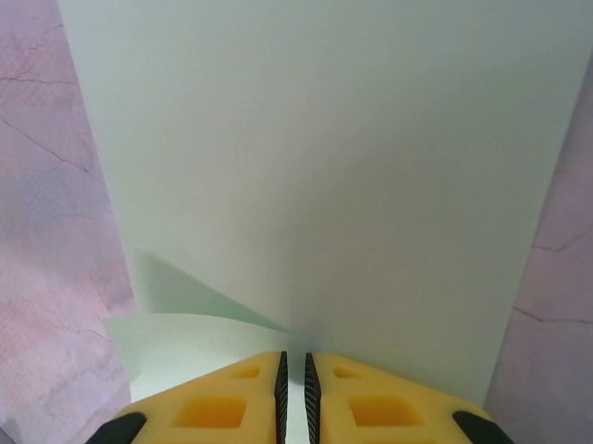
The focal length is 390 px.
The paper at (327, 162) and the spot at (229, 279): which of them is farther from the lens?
The spot at (229, 279).
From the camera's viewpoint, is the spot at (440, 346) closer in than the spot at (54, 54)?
Yes.
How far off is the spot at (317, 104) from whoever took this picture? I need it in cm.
7.2 centimeters.
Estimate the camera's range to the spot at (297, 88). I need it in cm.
7.3 centimeters.
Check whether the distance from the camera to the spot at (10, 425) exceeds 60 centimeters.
No.
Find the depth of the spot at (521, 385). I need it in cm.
6.7 centimeters.
